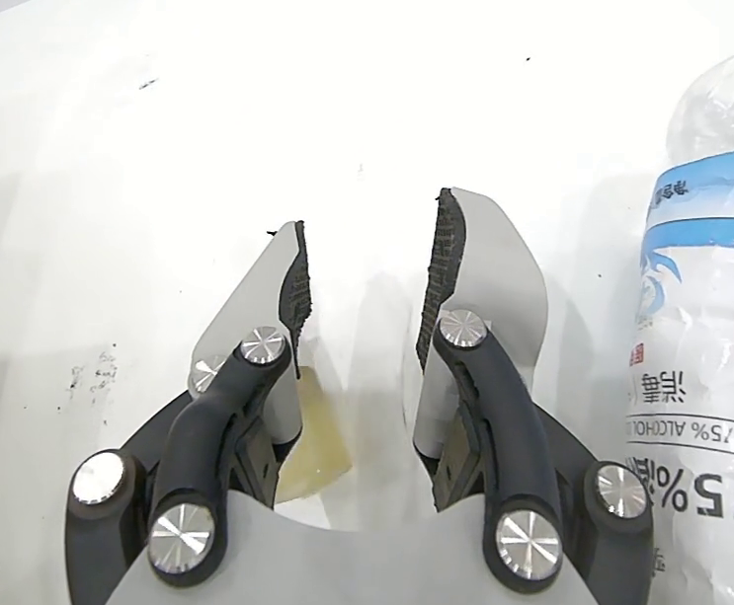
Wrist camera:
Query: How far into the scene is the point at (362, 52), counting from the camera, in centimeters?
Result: 20.9cm
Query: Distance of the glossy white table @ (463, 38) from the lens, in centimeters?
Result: 19.1cm
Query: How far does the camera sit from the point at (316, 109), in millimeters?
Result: 207mm
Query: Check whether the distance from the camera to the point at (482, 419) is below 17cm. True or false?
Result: true
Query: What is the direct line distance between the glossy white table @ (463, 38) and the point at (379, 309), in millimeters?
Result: 126mm
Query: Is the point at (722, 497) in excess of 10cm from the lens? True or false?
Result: false
